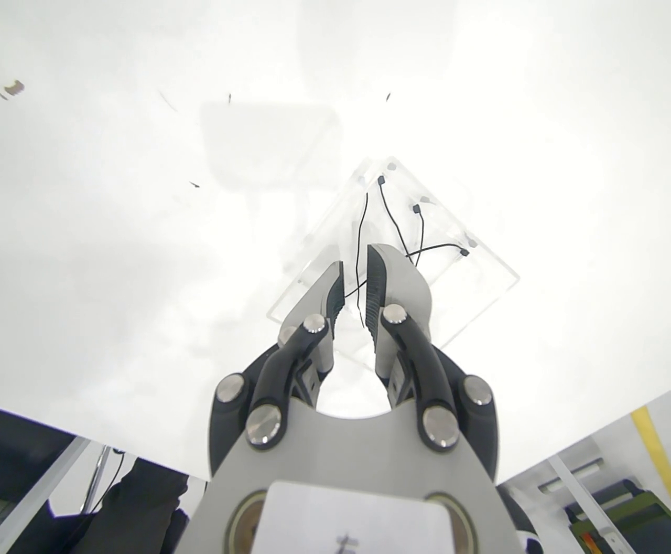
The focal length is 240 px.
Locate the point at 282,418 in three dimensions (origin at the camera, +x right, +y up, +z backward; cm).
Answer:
(-1.8, -4.0, -5.8)

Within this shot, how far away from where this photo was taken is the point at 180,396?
7.38 inches

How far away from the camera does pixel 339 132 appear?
123mm

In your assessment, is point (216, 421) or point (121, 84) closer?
point (216, 421)

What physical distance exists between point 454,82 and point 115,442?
0.364m

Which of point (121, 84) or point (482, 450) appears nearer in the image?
point (482, 450)

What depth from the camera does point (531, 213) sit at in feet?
0.496

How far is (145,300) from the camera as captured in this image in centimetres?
15.2

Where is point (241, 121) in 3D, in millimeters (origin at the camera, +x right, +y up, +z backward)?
(-57, 69, -117)

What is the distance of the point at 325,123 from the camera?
121mm

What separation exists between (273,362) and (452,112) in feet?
0.473

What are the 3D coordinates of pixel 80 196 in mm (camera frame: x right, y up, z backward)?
(-146, 33, -124)

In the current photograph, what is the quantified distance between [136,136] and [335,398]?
22.4 centimetres

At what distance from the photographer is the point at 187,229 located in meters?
0.136

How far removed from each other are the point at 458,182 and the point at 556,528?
11.409 feet

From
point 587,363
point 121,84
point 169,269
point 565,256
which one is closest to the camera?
point 121,84

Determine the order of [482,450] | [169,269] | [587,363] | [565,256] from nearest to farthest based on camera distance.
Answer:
[482,450] < [169,269] < [565,256] < [587,363]

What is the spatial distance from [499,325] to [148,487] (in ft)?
2.920

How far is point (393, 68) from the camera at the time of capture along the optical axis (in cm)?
11.4

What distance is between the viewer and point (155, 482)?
58.1cm

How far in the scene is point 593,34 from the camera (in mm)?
116

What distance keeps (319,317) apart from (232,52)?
12.5 centimetres

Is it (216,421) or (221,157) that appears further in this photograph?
(221,157)
